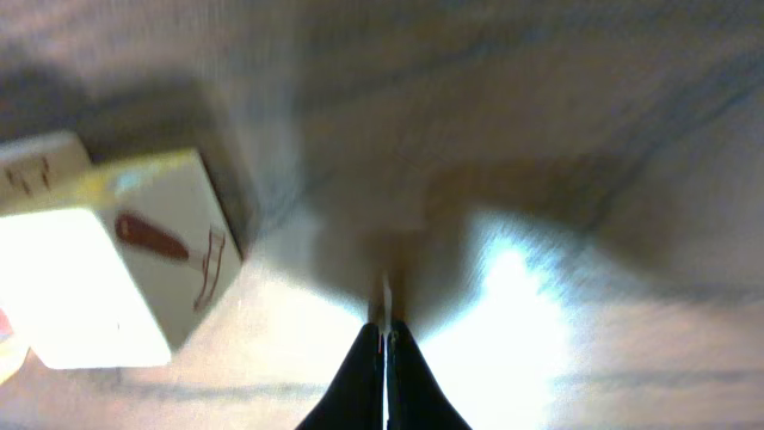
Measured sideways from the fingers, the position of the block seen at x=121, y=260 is 4.1 cm left.
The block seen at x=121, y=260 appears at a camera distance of 6.2 cm.
